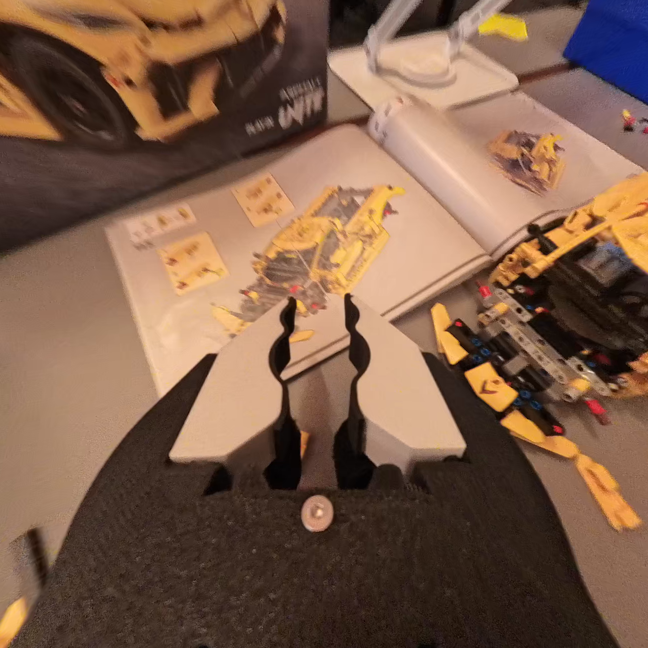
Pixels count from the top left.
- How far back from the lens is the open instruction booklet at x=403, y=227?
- I'd say 22.4 cm.
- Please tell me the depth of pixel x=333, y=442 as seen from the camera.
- About 17.0 cm.
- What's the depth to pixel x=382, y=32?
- Estimated at 31.9 cm.
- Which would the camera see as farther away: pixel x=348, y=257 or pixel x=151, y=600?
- Pixel x=348, y=257 is further away.
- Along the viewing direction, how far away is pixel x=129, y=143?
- Estimated at 21.4 cm.
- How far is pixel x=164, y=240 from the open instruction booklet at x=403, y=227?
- roughly 19.9 cm
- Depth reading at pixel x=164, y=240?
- 22.6 cm.
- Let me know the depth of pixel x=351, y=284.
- About 21.5 cm.
